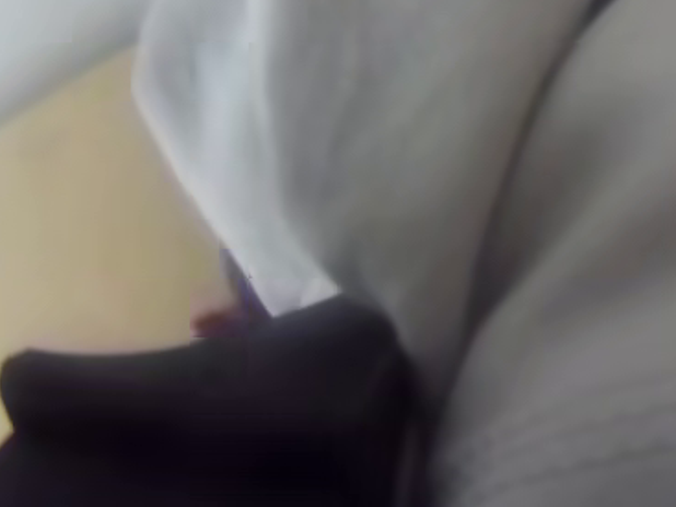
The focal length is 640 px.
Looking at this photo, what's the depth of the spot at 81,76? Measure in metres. about 0.371 metres
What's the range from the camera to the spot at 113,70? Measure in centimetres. about 36.0 centimetres
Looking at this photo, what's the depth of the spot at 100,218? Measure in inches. about 12.7 inches
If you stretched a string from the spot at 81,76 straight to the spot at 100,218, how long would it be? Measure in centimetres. about 10.8 centimetres
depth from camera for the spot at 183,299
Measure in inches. about 11.3 inches
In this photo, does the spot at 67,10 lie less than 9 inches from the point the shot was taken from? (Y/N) N
